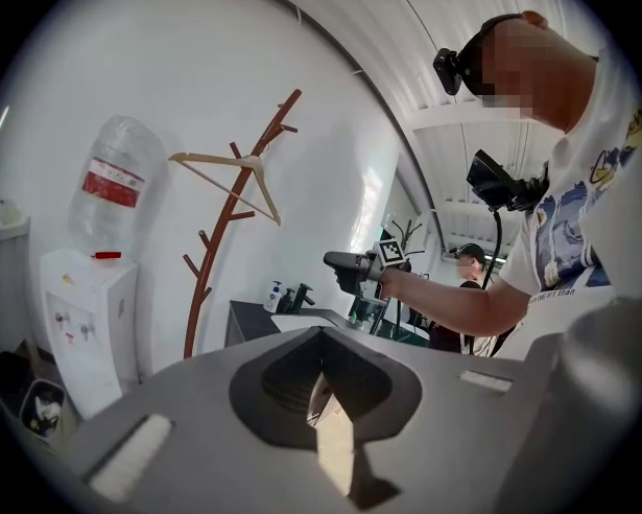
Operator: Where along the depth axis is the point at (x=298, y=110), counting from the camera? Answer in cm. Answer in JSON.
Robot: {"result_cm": 71}
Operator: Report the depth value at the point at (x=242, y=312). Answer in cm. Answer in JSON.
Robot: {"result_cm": 68}
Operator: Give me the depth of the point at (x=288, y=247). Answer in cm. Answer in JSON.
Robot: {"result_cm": 90}
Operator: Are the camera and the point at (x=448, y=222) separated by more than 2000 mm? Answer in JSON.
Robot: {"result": true}
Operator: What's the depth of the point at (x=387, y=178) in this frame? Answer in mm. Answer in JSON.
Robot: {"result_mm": 1439}
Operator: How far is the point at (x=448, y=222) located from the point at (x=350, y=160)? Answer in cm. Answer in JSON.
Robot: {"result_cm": 355}
